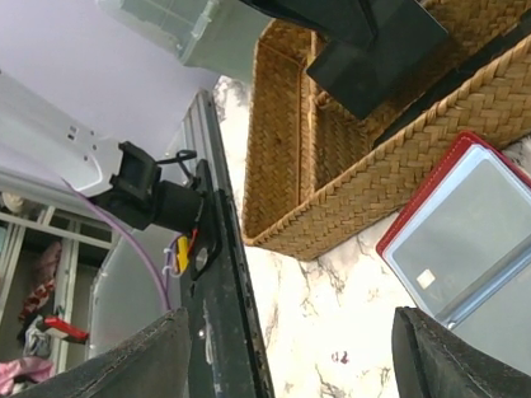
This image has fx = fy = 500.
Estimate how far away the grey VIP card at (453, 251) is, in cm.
29.2
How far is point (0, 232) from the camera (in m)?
2.63
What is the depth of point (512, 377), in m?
0.09
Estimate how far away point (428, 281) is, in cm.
30.1
